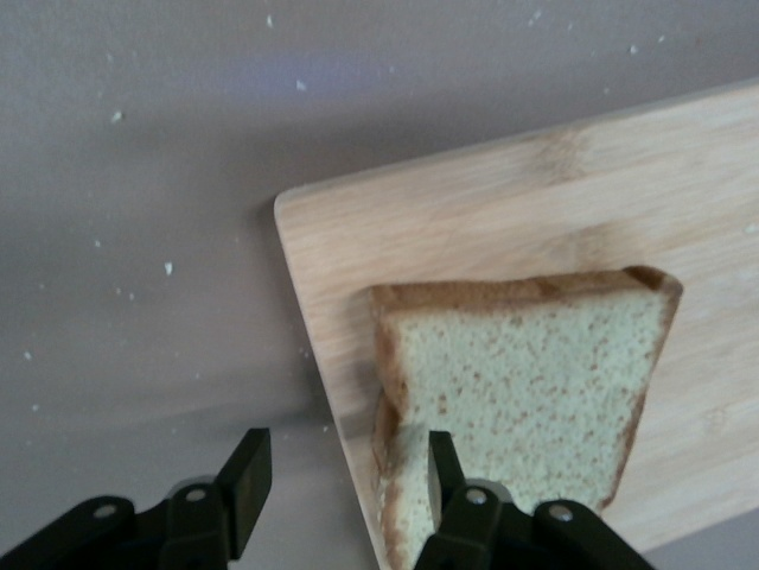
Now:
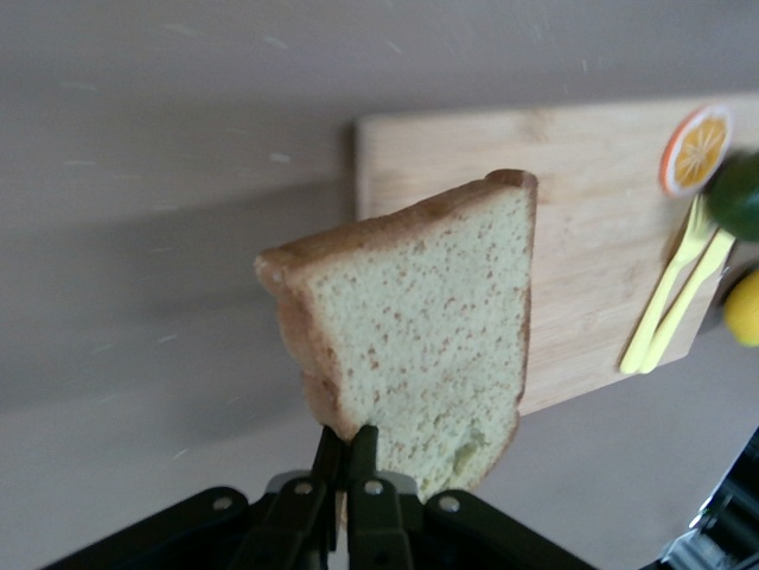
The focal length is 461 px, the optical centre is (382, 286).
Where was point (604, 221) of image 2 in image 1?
[712, 278]
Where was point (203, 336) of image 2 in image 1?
hidden
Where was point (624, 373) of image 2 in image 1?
out of view
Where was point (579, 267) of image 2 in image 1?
[681, 350]
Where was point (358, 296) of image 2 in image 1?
moved
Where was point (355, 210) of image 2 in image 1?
[303, 318]
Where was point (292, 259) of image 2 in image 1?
moved
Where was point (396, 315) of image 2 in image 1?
moved
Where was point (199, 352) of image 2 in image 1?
hidden
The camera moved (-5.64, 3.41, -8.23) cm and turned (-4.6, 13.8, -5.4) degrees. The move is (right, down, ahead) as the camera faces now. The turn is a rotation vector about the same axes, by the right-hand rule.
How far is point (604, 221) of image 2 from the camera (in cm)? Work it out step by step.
In image 1: (712, 278)
Lens distortion: small
With the camera's turn undone = (712, 278) rotated by (4.6, -13.8, 5.4) degrees = (568, 267)
Shift in y = 267 - 221 = 46 px
Pixels from centre = 267 - 286 = -19 px
Depth = (focal length * move down - pixels from centre * move ahead) / shift = (461 * 3.41 - (-19) * (-8.23)) / 46 = (1572.01 - 156.37) / 46 = 1415.64 / 46 = 30.8 cm
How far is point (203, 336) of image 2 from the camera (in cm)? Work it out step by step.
In image 1: hidden, so can't triangulate
Depth: about 24.5 cm
